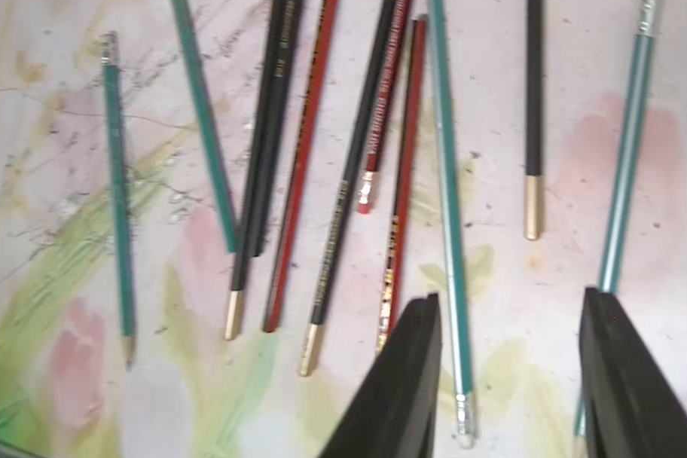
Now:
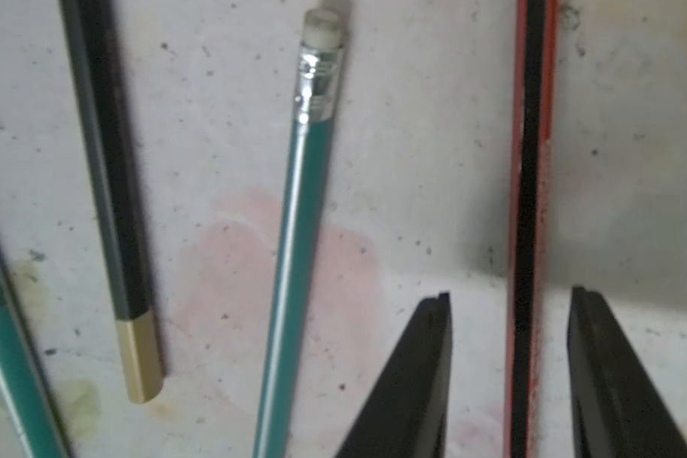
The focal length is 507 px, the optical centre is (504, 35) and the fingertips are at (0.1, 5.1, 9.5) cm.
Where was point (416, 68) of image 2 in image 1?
out of view
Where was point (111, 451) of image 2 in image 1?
[493, 306]
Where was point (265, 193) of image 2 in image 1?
[613, 94]
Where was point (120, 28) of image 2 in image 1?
[545, 13]
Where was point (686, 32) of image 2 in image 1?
out of view
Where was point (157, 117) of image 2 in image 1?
[557, 58]
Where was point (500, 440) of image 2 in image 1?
out of view
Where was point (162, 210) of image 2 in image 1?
[552, 113]
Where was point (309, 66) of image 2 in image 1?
[645, 5]
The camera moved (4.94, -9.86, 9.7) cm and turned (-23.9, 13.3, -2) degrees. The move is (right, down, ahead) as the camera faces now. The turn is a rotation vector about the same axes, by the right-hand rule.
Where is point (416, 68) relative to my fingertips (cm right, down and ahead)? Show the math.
Match in image 1: out of view, so can't triangulate
Depth by eye ≈ 9.9 cm
Right of the camera = (x − centre x) × depth / focal length = (416 − 504) × 9.9 / 507 = -1.7 cm
Down from the camera = (y − centre y) × depth / focal length = (68 − 35) × 9.9 / 507 = 0.6 cm
Offset = (right, down, depth) − fingertips = (-1.7, 0.6, 9.9) − (0.1, 5.1, 9.5) = (-1.8, -4.5, 0.4) cm
If I closed now, would that point be between the fingertips? no
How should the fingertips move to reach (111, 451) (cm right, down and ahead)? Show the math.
Match in image 1: (493, 306)
Lens distortion: small
Without the rotation = (493, 306) rotated by (23.9, -13.3, 2) degrees = (374, 74)
Disparity in y = 74 − 451 = -377 px
Pixels from centre = 74 − 35 = 39 px
Depth = (focal length × move down − pixels from centre × move ahead) / disparity = (507 × (-9.86) − 39 × 9.7) / (-377) = (-4999.02 − 378.3) / (-377) = -5377.32 / (-377) = 14.3 cm
Right of the camera ≈ -11.1 cm
Down from the camera ≈ 11.0 cm
Offset = (right, down, depth) − fingertips = (-11.1, 11.0, 14.3) − (0.1, 5.1, 9.5) = (-11.2, 5.9, 4.8) cm
If I closed now, would that point be between the fingertips? no
